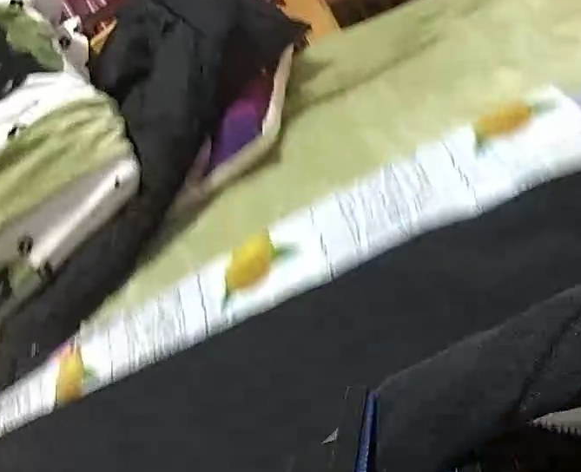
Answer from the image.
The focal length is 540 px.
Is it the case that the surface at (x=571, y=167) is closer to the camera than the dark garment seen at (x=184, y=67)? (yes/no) yes
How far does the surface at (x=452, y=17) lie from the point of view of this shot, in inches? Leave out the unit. 27.6
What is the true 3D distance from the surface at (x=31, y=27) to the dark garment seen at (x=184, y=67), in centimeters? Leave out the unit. 24.4
